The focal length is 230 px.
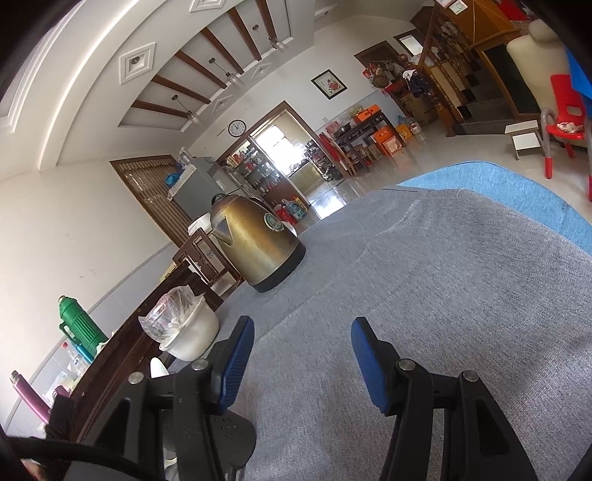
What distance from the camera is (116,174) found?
1.95 meters

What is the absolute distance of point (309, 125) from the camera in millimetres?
3695

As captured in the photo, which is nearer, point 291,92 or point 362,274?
point 362,274

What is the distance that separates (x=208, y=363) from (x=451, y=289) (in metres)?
0.18

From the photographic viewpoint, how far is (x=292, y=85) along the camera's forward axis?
10.946 ft

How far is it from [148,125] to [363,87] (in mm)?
3757

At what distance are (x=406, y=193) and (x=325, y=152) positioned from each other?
3974mm

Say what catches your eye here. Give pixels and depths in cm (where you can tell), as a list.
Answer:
- dark cup [221,436]
- plastic bag [169,314]: 43.5 cm
- brass kettle [258,244]: 45.4 cm

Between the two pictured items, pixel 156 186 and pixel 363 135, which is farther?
pixel 363 135

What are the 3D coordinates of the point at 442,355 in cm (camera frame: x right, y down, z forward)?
(9.6, 6.4, 12.2)

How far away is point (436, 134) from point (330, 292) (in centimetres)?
344.9

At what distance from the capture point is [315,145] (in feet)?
13.19

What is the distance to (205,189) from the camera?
8.717 ft

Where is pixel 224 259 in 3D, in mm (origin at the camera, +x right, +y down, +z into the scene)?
(-560, -2, 1615)

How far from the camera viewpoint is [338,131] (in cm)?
337.3

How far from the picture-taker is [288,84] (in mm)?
3328

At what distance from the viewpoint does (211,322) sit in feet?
1.64

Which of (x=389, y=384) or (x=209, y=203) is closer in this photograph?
(x=389, y=384)
